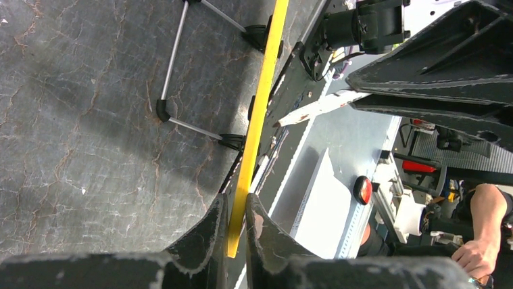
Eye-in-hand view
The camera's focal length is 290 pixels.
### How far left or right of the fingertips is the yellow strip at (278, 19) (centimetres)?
Right: 2.2 cm.

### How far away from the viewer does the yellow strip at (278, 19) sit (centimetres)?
14.5 cm.

